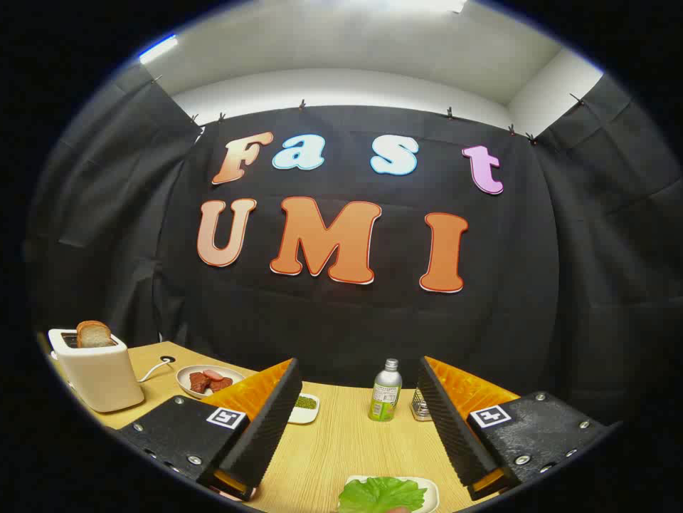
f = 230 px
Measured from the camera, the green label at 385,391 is 413 mm away.
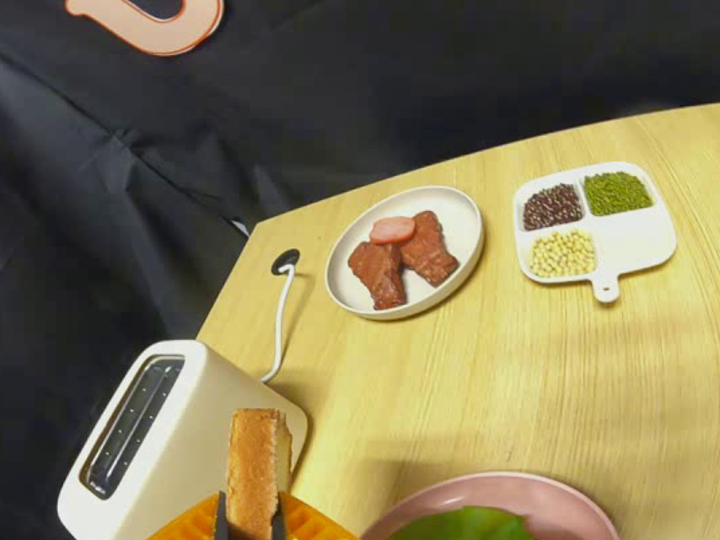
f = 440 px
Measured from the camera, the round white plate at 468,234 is 493 mm away.
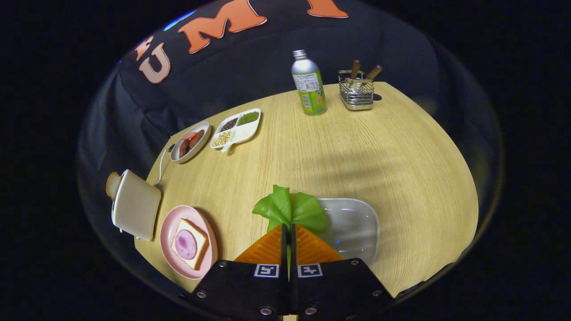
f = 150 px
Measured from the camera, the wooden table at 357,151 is 248 mm away.
